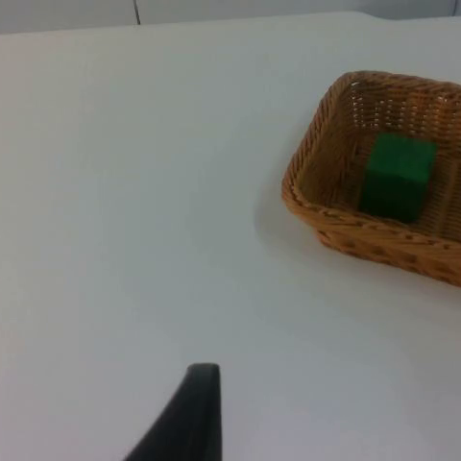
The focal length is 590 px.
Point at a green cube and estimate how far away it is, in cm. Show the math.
Position in the image: (400, 165)
Edge pixels: (387, 217), (406, 139)
Size in pixels = √((406 - 387)² + (217 - 139)²) = 80 px
Real size ≈ 6.6 cm
Depth = focal length · real size / size in pixels = 590 · 6.6 / 80 = 48.7 cm
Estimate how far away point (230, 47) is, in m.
0.693
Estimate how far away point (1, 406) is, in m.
0.417
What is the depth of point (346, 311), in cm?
45.6
